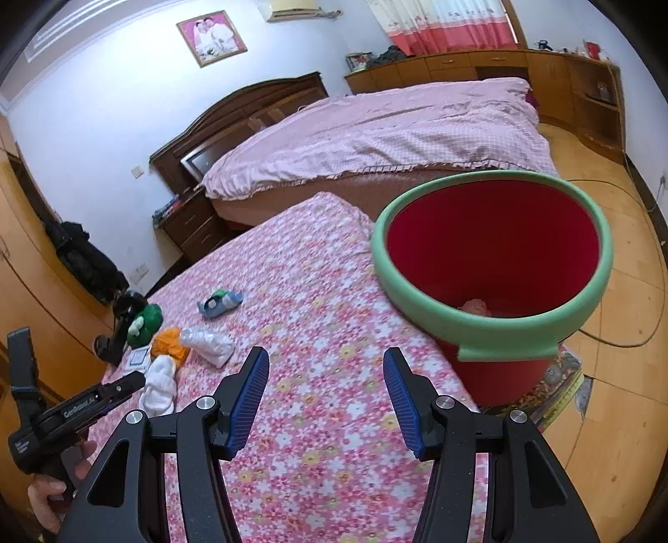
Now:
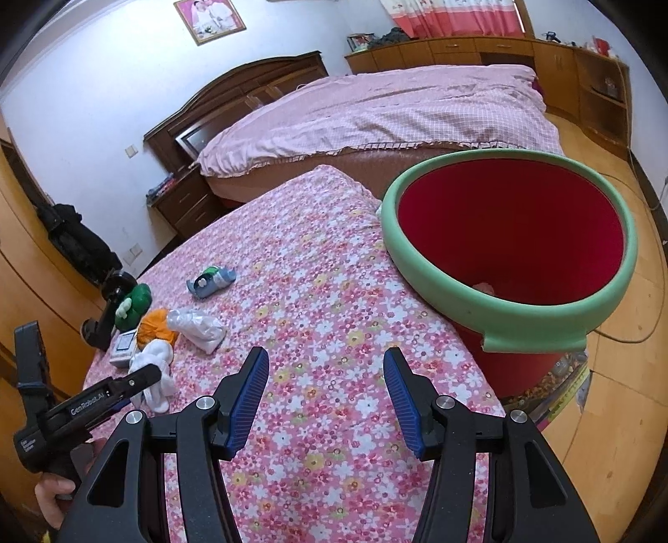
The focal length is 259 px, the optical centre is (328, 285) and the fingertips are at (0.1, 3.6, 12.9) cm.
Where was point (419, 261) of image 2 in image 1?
[402, 285]
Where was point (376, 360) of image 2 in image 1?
[365, 370]
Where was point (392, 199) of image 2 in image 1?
[381, 227]
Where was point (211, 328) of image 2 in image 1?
[221, 345]
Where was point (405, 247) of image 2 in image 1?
[390, 272]
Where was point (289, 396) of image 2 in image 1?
[290, 402]
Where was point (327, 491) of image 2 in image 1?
[322, 483]
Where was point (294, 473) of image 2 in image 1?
[294, 468]
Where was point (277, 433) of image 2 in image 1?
[280, 434]
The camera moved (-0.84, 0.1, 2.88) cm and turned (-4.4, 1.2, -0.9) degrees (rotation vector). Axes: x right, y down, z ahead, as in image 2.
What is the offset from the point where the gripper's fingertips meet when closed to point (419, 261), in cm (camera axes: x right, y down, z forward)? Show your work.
Match in image 1: (402, 285)
Lens distortion: too large to triangulate
Depth: about 16.4 cm
Right of the camera: about 6.0 cm
Down from the camera: about -1.6 cm
Offset = (right, down, depth) - fingertips = (6.0, -1.6, 16.4) - (0.1, 3.6, 12.9) = (5.9, -5.2, 3.5) cm
Would the fingertips close on that exact spot? no
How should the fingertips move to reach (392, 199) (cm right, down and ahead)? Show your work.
Match in image 1: (381, 227)
Lens distortion: too large to triangulate
Depth: about 21.6 cm
Right of the camera: about 5.7 cm
Down from the camera: about -7.6 cm
Offset = (right, down, depth) - fingertips = (5.7, -7.6, 21.6) - (0.1, 3.6, 12.9) = (5.6, -11.2, 8.7) cm
Would the fingertips close on that exact spot? no
